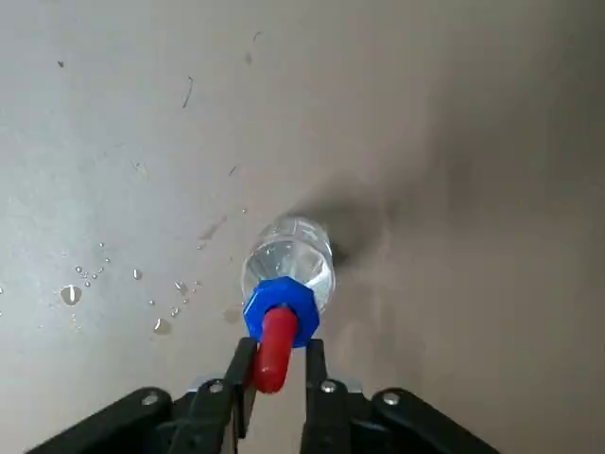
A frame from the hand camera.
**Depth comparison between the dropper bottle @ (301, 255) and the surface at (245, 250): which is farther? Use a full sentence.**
Checking the dropper bottle @ (301, 255) against the surface at (245, 250), the farther from the camera turns out to be the surface at (245, 250).

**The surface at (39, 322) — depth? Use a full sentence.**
The surface at (39, 322) appears at a camera distance of 289 mm.

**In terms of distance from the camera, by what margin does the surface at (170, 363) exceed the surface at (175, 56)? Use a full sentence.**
Compared with the surface at (175, 56), the surface at (170, 363) is farther from the lens by 59 mm.

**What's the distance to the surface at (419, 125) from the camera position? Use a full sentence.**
The surface at (419, 125) sits 249 mm from the camera.

